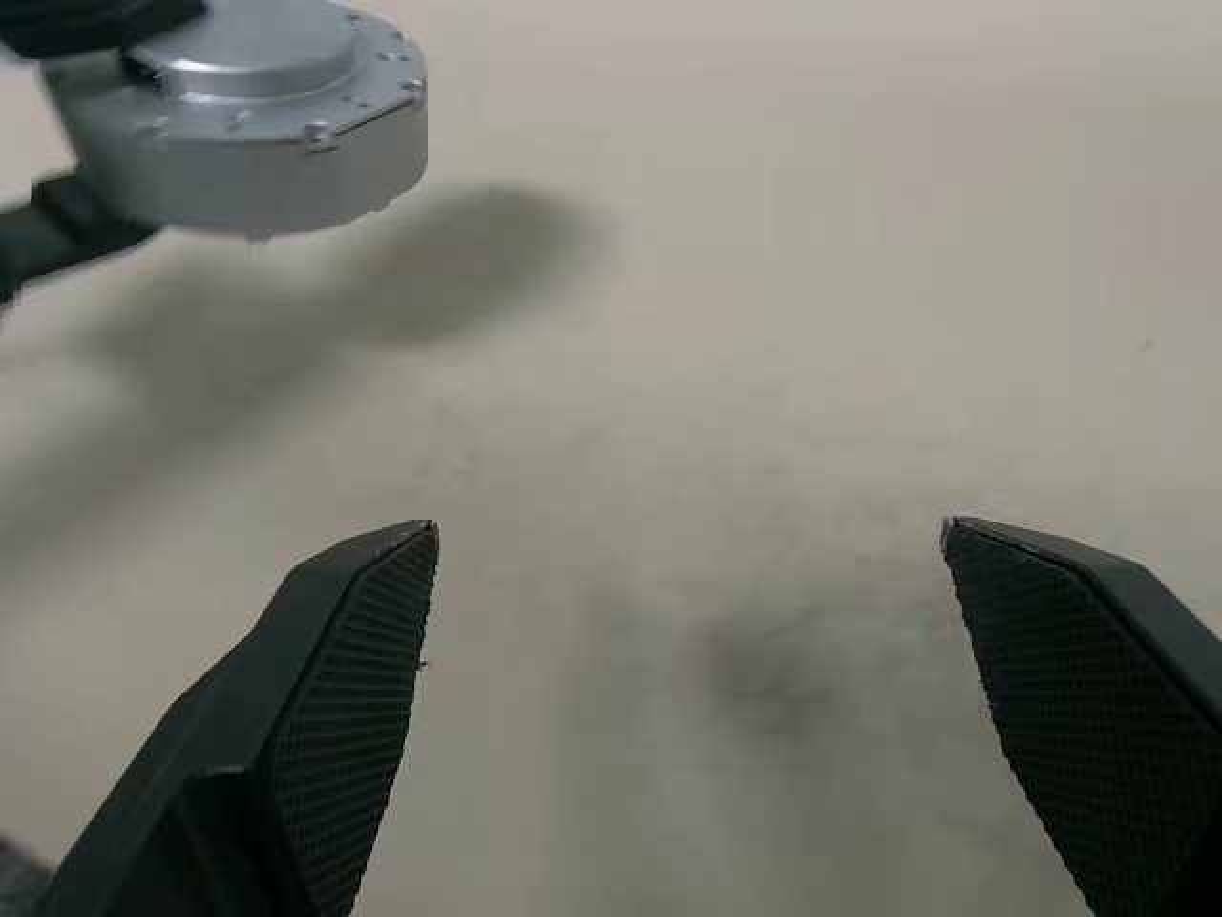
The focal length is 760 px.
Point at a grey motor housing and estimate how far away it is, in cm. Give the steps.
Position in the image: (264, 119)
Edges: (62, 119), (424, 119)
Apparent span = 424 - 62 = 362 px
True span ≈ 8.1 cm
Depth = focal length * true span / apparent span = 760 * 8.1 / 362 = 17.0 cm
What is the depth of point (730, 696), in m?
0.149
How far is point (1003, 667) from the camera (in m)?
0.087
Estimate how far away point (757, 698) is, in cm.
14.7
